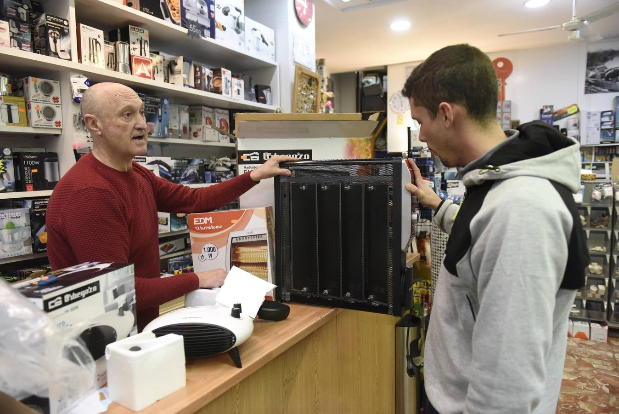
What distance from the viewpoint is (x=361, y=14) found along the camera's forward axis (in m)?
5.17

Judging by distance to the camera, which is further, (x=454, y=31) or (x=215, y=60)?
(x=454, y=31)

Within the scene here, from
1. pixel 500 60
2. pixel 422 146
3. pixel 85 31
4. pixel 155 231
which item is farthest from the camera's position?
pixel 500 60

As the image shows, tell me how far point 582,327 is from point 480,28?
414 cm

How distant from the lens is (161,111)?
281 cm

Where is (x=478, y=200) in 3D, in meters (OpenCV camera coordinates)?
(0.38, -0.01, 0.92)

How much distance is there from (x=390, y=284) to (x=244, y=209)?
0.60 m

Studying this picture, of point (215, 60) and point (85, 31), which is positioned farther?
point (215, 60)

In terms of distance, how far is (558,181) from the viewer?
2.78 feet

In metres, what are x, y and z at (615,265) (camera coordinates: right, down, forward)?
(2.79, 0.53, 3.69)

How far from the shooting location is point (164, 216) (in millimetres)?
2715

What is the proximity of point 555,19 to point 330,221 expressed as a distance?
229 inches

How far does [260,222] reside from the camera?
1493 millimetres

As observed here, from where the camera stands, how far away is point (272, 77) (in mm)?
3611

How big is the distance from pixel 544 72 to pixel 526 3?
2.48m

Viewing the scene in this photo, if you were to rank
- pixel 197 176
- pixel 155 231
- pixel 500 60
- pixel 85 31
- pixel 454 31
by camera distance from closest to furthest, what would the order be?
pixel 155 231 < pixel 85 31 < pixel 197 176 < pixel 454 31 < pixel 500 60

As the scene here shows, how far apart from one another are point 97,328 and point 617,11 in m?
5.77

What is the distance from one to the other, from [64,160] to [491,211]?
2205 millimetres

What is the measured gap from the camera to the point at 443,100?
3.22 ft

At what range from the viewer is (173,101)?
122 inches

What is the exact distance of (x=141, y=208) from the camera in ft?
4.66

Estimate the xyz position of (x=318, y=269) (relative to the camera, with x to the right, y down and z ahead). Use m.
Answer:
(0.03, 0.21, 1.39)

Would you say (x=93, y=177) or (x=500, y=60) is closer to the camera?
(x=93, y=177)
